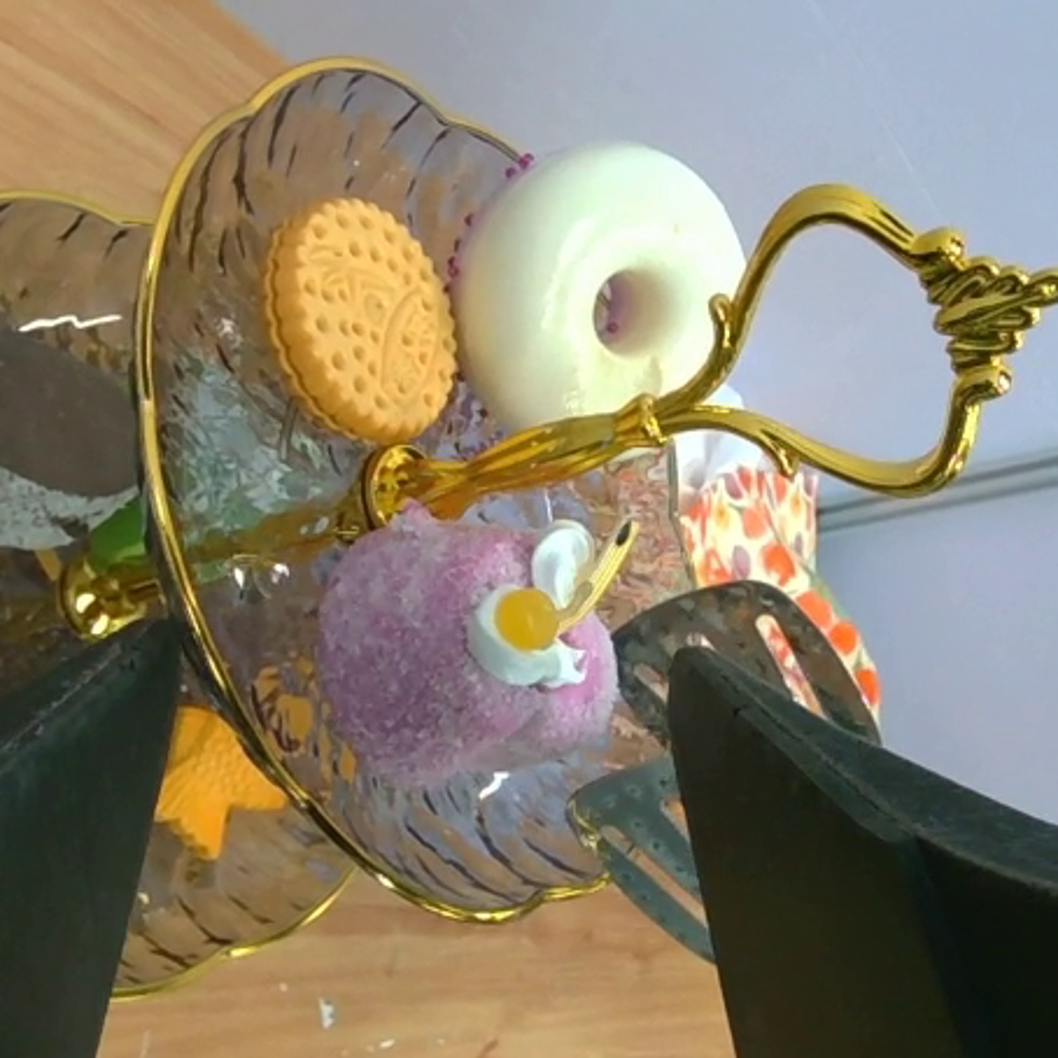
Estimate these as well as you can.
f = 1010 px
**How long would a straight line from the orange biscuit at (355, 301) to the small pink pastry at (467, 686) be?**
Around 7.3 cm

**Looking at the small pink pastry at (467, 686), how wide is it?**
Around 4.7 cm

